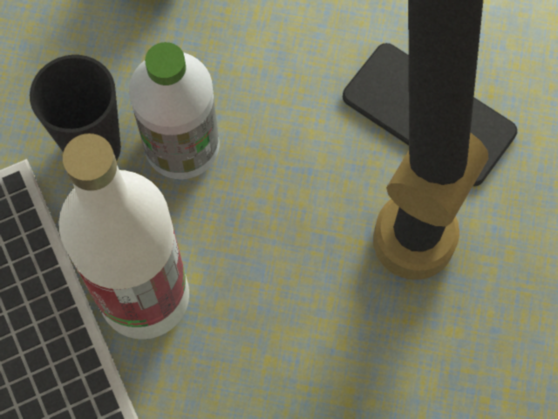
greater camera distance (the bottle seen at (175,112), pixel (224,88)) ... pixel (224,88)
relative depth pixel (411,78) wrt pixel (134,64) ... -14 in
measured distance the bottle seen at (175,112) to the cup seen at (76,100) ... 5 in
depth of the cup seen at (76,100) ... 38 in
